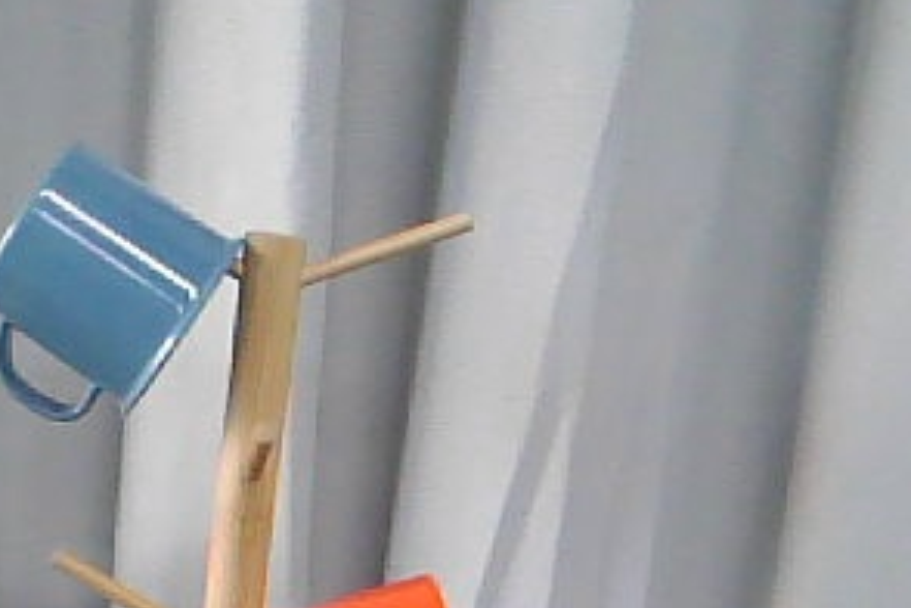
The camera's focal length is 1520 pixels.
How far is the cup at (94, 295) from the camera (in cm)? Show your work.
True size ~ 6.6 cm
Endpoints: (8, 235), (173, 351)
Size in pixels = sqrt((173 - 8)**2 + (351 - 235)**2) = 202 px
Distance from the camera = focal length * true size / size in pixels = 1520 * 6.6 / 202 = 49.7 cm
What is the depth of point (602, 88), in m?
0.64
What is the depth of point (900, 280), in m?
0.64
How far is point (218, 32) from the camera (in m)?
0.67
